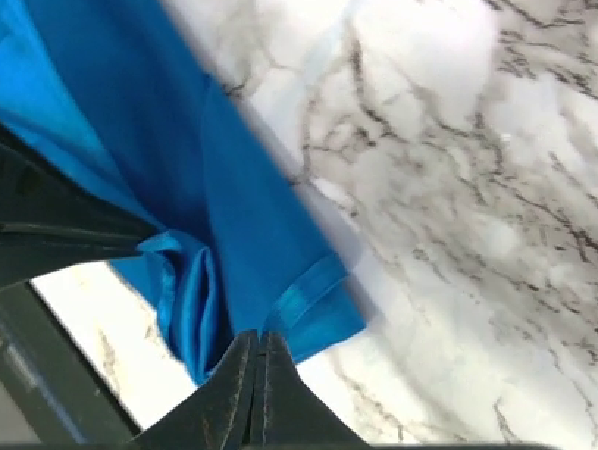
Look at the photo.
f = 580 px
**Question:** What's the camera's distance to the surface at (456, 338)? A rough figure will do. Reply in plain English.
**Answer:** The scene depth at the surface at (456, 338) is 17 cm.

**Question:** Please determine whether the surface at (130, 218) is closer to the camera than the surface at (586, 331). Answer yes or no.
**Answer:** no

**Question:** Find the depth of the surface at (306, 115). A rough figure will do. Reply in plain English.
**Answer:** The surface at (306, 115) lies at roughly 18 cm from the camera.

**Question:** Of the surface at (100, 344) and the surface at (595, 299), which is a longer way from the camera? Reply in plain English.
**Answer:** Of the surface at (100, 344) and the surface at (595, 299), the one farther from the camera is the surface at (100, 344).

